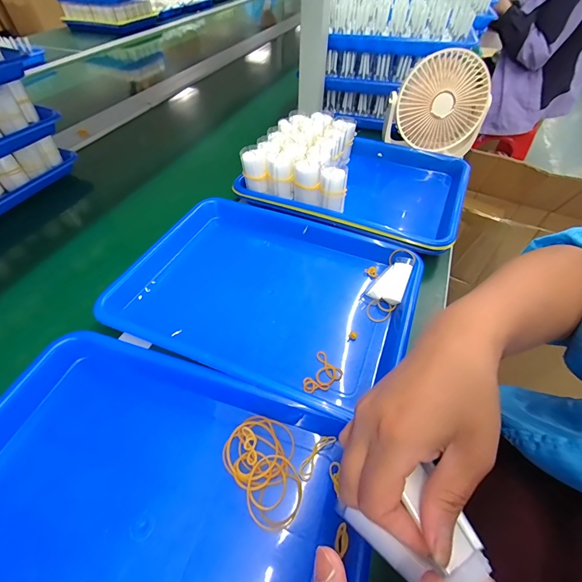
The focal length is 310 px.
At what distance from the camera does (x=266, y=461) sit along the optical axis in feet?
0.884

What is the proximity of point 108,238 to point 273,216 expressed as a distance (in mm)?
437

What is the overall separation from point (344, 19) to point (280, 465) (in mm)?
737

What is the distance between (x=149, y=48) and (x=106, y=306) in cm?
145.6

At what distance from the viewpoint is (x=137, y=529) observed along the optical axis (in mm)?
243

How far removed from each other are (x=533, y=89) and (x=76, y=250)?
1617 millimetres

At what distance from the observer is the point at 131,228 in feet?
2.340

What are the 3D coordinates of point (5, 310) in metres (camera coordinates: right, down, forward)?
(-0.492, 0.033, 0.541)

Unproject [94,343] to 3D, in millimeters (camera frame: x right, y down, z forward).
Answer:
(-200, 54, 320)

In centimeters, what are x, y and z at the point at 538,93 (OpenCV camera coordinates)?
(92.9, -74.2, 118.0)

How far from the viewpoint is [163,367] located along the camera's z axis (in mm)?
310

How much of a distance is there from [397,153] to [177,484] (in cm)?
57.7

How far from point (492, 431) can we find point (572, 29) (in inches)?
53.77

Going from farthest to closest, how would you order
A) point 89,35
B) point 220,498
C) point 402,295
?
point 89,35, point 402,295, point 220,498

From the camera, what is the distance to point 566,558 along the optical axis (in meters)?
0.196

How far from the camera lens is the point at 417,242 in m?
0.404

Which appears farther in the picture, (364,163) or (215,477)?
(364,163)

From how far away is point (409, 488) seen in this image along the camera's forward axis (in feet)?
0.574

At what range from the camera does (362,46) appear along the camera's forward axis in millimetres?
585

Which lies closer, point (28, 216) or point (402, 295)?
point (402, 295)

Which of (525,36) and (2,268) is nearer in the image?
(2,268)

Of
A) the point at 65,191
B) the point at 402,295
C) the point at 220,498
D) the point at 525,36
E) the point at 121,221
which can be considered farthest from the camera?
the point at 525,36

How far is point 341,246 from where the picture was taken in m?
0.437
